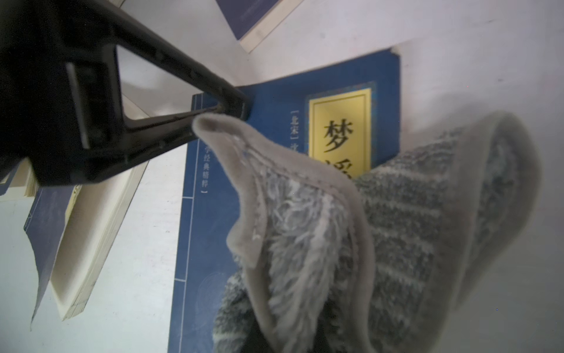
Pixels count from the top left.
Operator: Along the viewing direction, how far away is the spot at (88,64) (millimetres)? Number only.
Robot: 76
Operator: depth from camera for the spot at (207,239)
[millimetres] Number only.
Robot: 130
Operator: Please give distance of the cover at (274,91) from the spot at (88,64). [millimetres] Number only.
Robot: 83
